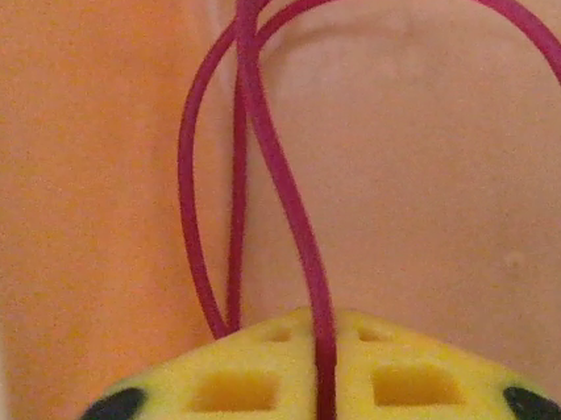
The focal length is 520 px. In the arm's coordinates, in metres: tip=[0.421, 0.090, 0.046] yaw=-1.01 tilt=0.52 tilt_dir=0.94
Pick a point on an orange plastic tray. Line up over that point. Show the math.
Orange plastic tray: at (71, 146)
Spot straight below the gripper: (351, 289)
Error right in the picture ≈ -0.043 m
Error up in the picture ≈ 0.034 m
Picture right, in the arm's axes = (cos(yaw), sin(yaw)) = (cos(-1.01), sin(-1.01)) = (0.532, -0.847)
Picture up, in the arm's axes = (-sin(yaw), cos(yaw)) = (0.847, 0.532)
Move = error right × picture right + error up × picture up = -0.043 × (0.532, -0.847) + 0.034 × (0.847, 0.532) = (0.006, 0.055) m
New position = tip + move = (0.421, 0.090) + (0.006, 0.055) = (0.427, 0.145) m
Distance to move = √(0.006² + 0.055²) = 0.055 m
Lined up before the move (within 0.02 m)? 0.055 ≥ 0.02, so no
